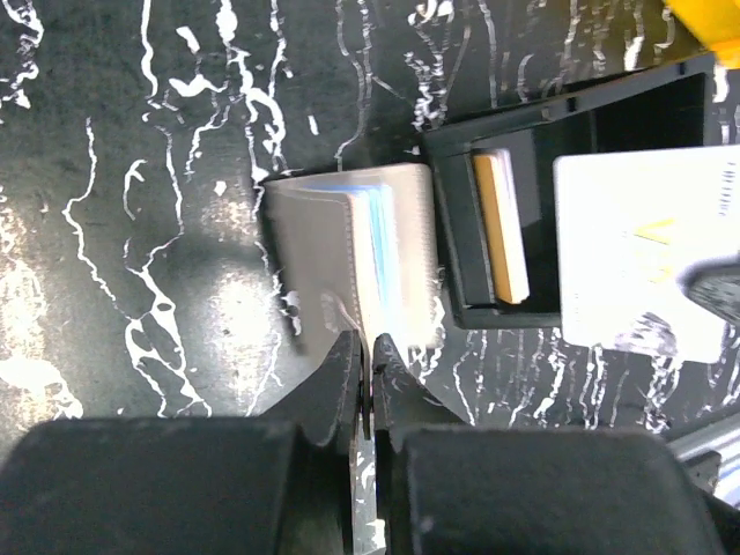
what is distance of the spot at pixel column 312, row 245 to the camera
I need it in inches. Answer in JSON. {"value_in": 7.9}
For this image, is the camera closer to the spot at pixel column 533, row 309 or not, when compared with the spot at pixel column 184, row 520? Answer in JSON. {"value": false}
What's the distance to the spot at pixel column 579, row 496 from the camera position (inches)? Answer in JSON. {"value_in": 1.2}
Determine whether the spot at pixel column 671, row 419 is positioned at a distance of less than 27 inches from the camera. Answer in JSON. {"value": true}
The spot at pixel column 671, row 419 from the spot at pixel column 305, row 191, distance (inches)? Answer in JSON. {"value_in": 19.4}
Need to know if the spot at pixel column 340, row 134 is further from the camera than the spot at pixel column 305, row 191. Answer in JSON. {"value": true}
